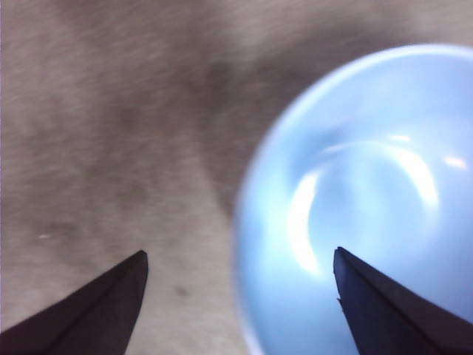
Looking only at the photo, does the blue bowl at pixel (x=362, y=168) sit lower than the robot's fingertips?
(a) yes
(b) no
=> (b)
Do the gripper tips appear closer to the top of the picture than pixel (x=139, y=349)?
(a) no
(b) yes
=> (b)
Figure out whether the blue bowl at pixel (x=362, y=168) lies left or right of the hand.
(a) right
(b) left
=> (a)
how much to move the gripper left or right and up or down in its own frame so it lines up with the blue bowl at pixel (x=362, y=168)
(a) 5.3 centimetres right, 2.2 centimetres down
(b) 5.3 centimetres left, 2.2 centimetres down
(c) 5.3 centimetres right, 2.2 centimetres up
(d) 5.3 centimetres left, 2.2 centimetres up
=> (c)
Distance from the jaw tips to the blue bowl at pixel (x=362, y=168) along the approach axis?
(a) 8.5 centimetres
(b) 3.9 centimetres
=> (b)
